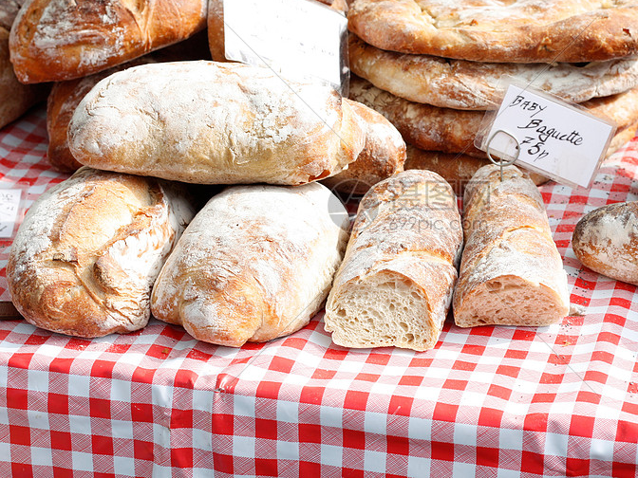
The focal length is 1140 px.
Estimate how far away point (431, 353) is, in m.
0.858
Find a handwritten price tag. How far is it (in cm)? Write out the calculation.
Pixel: (548, 137)
Endpoints: (495, 118), (603, 156)
Apparent span = sqrt((603 - 495)^2 + (156 - 118)^2) = 114 px
Physical span ≈ 9.6 cm
Distance from the camera = focal length * physical span / apparent span = 1140 * 9.6 / 114 = 96.0 cm
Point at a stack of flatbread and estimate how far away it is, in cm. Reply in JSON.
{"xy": [498, 41], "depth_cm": 100.6}
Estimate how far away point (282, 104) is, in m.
0.908
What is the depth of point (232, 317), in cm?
83.5
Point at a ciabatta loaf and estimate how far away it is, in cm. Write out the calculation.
Pixel: (214, 126)
Endpoints: (71, 120), (365, 137)
Apparent span = sqrt((365 - 71)^2 + (137 - 120)^2) = 294 px
Physical span ≈ 23.3 cm
Distance from the camera = focal length * physical span / apparent span = 1140 * 23.3 / 294 = 90.3 cm
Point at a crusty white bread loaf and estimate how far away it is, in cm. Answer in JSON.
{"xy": [494, 78], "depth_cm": 102.0}
